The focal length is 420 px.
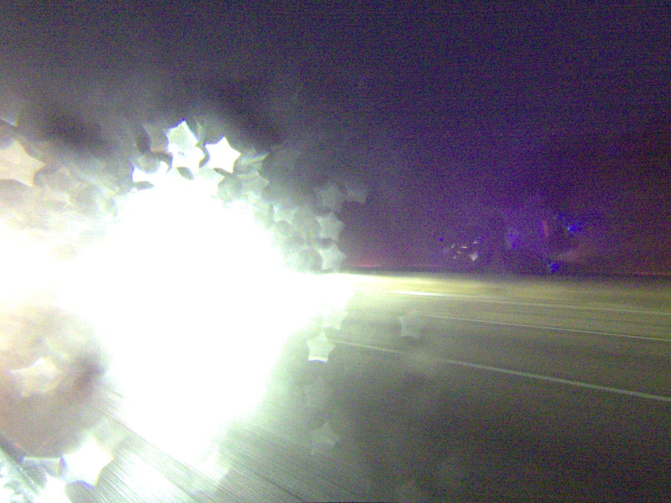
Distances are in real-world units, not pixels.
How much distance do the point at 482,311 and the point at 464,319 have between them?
157 centimetres

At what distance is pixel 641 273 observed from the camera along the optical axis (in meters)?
13.6

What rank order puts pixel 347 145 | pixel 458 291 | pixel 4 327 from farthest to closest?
pixel 458 291
pixel 4 327
pixel 347 145

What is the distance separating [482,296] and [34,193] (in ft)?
241

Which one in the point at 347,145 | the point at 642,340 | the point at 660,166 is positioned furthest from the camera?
the point at 660,166

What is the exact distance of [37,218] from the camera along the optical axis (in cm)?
6671

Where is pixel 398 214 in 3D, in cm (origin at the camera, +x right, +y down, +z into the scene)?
(930, -521, 6062)

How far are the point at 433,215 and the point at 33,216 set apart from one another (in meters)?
61.6

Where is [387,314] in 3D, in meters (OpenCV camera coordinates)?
(1.36, 1.57, 10.67)

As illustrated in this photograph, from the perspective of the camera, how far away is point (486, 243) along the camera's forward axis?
5214cm

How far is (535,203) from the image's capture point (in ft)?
158

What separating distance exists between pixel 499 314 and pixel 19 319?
12.4m

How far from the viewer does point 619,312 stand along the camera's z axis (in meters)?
11.3

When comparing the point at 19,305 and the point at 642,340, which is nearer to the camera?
the point at 642,340

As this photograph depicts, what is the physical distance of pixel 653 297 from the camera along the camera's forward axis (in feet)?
36.3

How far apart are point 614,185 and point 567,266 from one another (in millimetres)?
35611

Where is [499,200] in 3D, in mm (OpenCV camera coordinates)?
(21637, -6445, 54082)

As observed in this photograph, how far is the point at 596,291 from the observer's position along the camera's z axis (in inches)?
472

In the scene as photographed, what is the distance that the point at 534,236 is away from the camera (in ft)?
166

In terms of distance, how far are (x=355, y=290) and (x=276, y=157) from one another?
1624 centimetres

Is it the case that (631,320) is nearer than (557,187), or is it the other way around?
(631,320)

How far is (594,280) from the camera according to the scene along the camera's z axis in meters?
12.1

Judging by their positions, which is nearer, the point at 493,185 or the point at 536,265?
the point at 536,265
